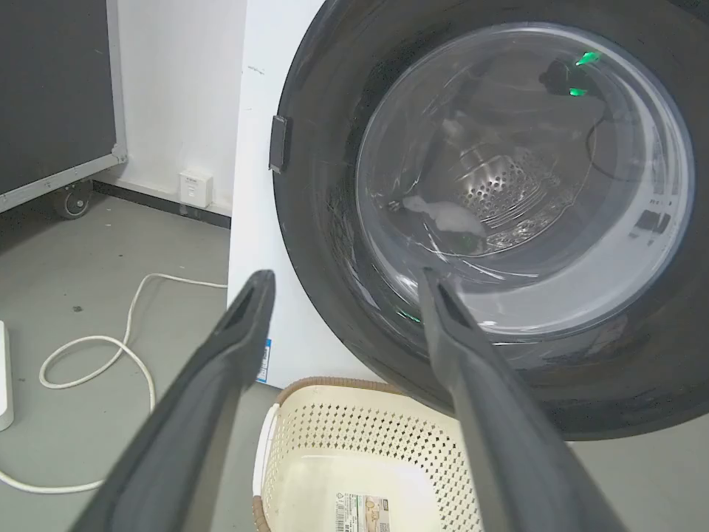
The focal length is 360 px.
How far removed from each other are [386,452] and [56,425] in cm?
52.9

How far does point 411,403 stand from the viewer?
0.559 m

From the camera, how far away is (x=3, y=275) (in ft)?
2.618

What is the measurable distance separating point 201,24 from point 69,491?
1.008 m

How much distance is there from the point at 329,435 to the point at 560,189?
1.618 ft

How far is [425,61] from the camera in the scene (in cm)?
37.4

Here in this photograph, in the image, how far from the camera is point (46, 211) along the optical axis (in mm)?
1041

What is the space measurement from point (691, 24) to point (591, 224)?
21.5cm

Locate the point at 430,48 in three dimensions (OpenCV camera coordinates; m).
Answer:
(0.077, -0.223, 0.362)

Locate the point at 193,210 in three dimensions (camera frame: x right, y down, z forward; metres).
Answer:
(-0.524, -0.180, 1.160)

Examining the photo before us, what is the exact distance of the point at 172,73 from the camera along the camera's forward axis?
95.4cm

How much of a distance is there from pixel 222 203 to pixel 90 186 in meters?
0.392

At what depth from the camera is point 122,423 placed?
1.897ft

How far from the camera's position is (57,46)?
0.759 m

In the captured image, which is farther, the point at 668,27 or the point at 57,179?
the point at 57,179

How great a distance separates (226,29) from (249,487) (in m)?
1.000

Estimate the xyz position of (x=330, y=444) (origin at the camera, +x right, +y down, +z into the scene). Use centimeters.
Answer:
(-4.0, 29.3, 59.6)

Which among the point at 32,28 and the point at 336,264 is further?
the point at 32,28

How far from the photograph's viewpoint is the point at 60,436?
0.540 metres

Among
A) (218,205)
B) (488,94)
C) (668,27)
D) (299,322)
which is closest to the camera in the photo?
(668,27)

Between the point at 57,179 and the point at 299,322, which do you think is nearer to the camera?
the point at 299,322

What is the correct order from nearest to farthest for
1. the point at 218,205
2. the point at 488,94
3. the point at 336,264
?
1. the point at 488,94
2. the point at 336,264
3. the point at 218,205

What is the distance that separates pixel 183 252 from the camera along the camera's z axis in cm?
101.0
